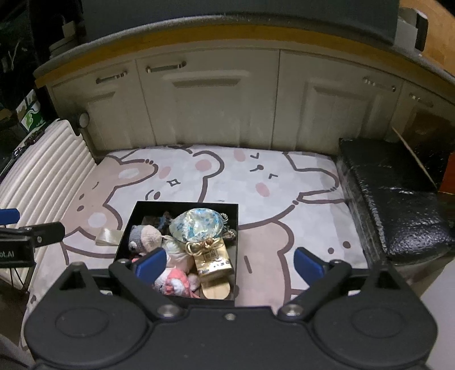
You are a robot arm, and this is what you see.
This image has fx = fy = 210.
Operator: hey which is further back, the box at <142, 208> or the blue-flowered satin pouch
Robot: the box
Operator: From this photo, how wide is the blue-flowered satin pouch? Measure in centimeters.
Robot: 9.0 cm
